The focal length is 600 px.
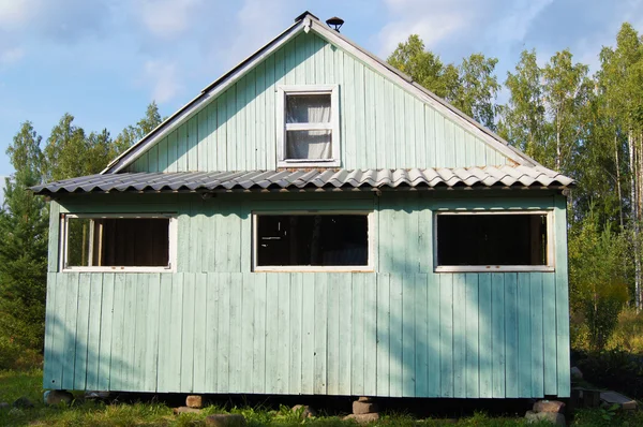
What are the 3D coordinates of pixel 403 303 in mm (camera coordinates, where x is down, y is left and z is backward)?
(1336, -1224, -8984)

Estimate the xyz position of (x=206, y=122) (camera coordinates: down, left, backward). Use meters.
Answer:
(-1.63, 2.07, -10.80)

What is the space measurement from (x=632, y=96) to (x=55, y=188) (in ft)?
88.0

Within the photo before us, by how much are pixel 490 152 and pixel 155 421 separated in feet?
22.4

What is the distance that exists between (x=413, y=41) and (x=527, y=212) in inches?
1103

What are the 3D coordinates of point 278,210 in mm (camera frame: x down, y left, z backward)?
(-42, 677, -9391)

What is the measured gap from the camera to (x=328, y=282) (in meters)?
9.14

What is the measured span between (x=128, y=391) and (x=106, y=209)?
9.39ft

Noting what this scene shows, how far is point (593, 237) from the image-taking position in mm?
24906

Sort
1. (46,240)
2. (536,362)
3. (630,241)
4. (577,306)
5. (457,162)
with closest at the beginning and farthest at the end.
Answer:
(536,362)
(457,162)
(46,240)
(577,306)
(630,241)

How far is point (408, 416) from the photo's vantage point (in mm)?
8844

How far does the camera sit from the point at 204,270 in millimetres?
9438

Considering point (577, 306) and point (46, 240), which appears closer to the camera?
point (46, 240)

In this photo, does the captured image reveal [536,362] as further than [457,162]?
No

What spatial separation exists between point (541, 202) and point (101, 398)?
25.0 feet

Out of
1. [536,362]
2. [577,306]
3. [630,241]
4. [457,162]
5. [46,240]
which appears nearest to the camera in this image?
[536,362]

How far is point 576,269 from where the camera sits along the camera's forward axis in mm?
21438

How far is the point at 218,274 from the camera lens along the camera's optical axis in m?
9.38

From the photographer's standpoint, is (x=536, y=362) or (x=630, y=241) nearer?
(x=536, y=362)

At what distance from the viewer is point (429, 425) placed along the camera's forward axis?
27.9ft

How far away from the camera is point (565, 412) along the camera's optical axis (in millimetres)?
8961

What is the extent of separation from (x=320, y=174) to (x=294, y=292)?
197 cm

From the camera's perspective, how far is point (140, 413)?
9.06 m
